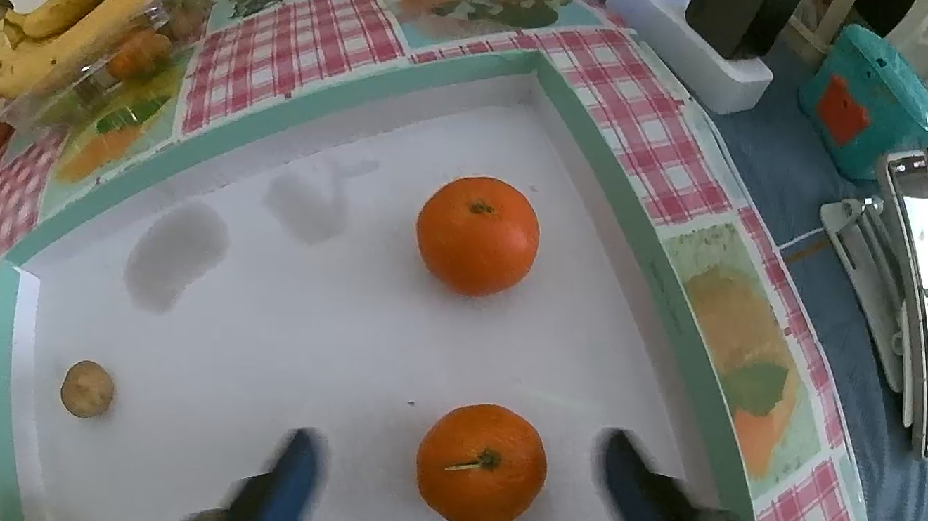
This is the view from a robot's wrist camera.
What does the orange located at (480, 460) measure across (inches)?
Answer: 1.3 inches, roughly.
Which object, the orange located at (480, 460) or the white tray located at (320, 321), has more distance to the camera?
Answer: That's the white tray.
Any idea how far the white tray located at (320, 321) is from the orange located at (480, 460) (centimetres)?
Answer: Best guess: 7.7 centimetres.
